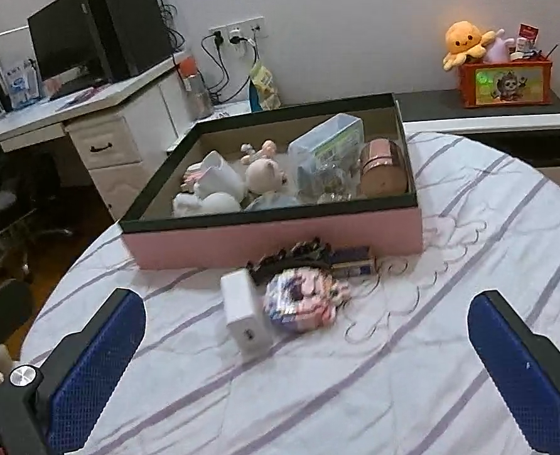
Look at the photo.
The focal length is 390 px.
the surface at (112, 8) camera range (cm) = 115
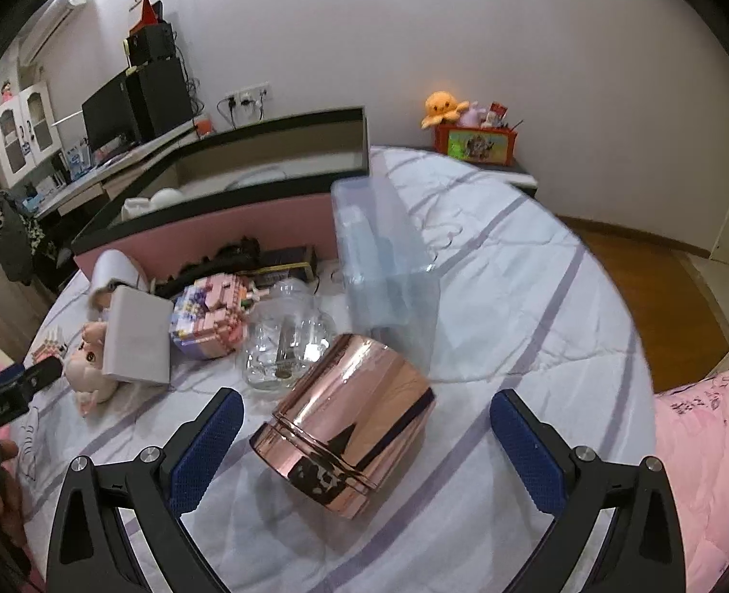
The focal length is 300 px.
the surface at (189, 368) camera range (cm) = 14
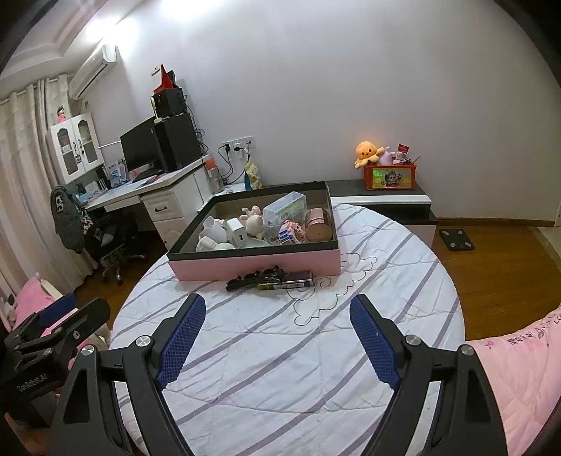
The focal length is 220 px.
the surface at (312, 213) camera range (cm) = 38
